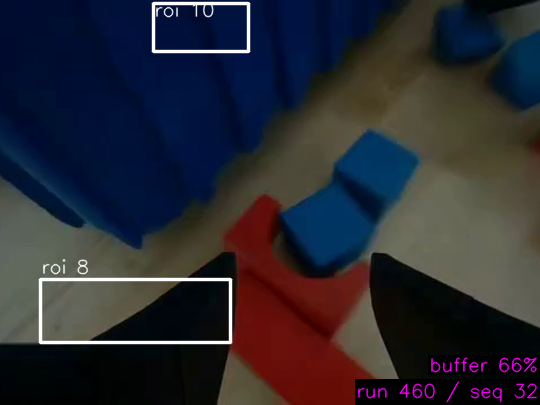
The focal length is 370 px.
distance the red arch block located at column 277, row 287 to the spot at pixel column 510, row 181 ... 0.139 m
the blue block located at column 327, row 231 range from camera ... 0.149 m
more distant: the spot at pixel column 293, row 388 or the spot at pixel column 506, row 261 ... the spot at pixel column 506, row 261
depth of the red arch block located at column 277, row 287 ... 0.141 m
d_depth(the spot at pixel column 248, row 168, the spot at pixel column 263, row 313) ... 0.059 m
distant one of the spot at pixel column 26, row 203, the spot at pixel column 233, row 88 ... the spot at pixel column 26, row 203
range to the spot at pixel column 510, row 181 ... 0.189 m
